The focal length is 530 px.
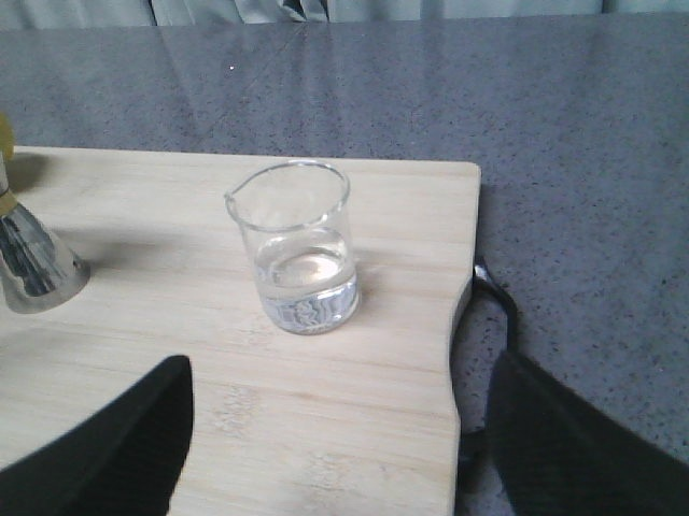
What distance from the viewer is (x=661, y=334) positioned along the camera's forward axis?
0.233 meters

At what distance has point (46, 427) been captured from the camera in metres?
0.205

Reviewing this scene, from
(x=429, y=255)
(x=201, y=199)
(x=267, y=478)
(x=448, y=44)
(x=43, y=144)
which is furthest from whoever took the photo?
(x=448, y=44)

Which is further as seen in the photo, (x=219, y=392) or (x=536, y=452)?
(x=219, y=392)

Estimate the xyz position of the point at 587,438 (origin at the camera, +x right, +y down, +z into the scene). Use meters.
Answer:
(0.036, 0.029, 0.079)

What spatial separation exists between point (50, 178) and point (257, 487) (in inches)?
11.05

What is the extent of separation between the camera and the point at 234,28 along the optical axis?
640 mm

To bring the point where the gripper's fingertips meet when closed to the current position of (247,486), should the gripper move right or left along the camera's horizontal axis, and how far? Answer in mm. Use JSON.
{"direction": "left", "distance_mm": 35}

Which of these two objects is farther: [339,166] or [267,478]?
[339,166]

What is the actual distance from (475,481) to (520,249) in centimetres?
13.3

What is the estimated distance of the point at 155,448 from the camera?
91mm

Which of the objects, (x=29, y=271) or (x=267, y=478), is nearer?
(x=267, y=478)

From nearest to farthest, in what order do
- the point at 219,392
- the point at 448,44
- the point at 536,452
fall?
the point at 536,452
the point at 219,392
the point at 448,44

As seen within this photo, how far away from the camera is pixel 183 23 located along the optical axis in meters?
0.672

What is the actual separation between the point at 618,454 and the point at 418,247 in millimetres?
192

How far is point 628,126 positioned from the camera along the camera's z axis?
0.373m

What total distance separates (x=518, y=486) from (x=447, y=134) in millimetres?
320

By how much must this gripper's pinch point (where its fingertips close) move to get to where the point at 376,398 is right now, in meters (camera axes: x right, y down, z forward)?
(0.010, 0.026, 0.082)

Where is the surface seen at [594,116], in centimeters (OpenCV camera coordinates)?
(18.0, -9.5, 38.9)

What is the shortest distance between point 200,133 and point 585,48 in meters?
0.354

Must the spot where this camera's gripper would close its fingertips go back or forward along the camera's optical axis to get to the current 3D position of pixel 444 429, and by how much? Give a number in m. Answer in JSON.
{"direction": "forward", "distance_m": 0.070}

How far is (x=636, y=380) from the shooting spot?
8.54 inches

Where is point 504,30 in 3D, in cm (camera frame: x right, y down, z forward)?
(16.0, -22.2, 54.6)

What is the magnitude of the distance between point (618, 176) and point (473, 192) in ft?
0.335

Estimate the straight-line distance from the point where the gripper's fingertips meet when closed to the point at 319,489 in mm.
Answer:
76

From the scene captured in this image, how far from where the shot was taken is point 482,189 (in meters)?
0.333

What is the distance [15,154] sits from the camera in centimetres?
39.5
